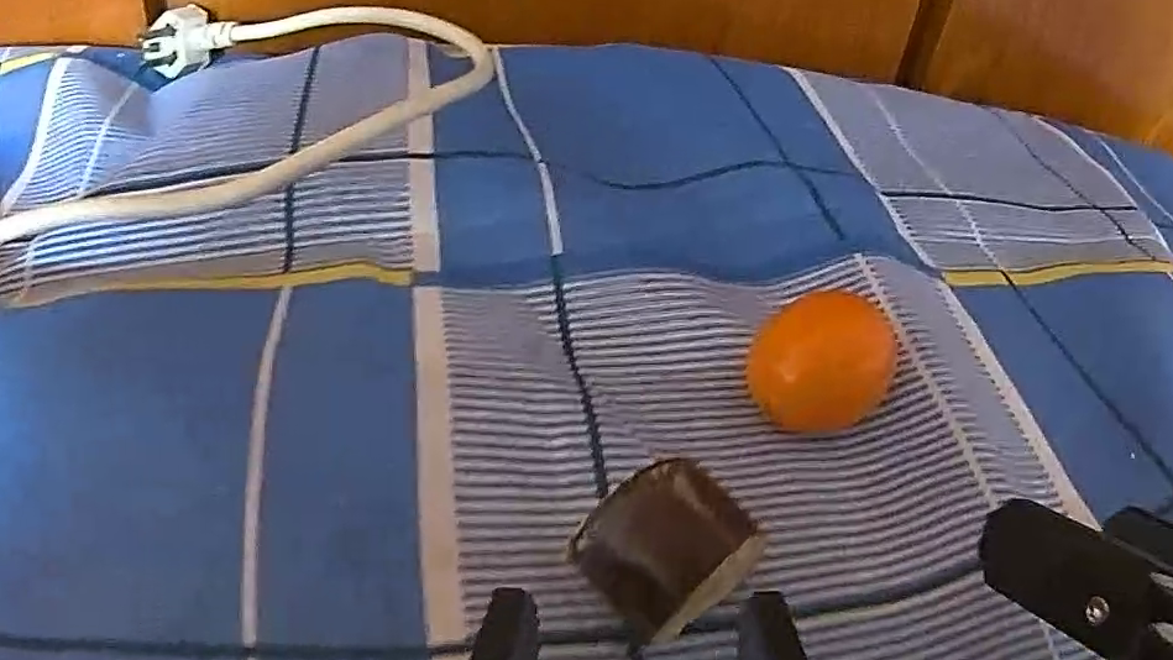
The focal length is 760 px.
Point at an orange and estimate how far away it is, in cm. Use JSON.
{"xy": [822, 356], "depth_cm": 17.8}
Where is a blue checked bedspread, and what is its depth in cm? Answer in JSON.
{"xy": [162, 507], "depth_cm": 14.3}
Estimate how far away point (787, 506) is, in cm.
17.4
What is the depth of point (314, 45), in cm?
26.8
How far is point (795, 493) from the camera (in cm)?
17.6
